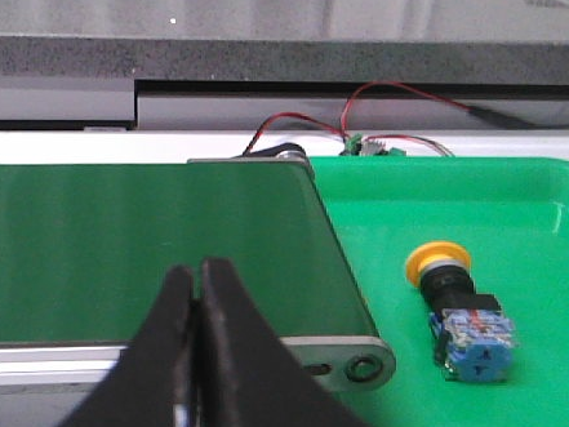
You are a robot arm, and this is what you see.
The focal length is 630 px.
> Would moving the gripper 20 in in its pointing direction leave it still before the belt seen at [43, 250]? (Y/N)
N
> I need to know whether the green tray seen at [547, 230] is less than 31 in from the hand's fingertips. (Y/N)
Y
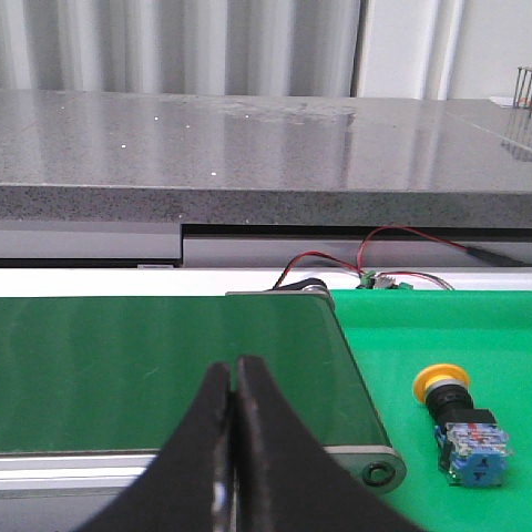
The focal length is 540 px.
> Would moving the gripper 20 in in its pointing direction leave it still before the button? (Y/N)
N
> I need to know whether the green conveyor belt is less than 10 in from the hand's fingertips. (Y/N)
Y
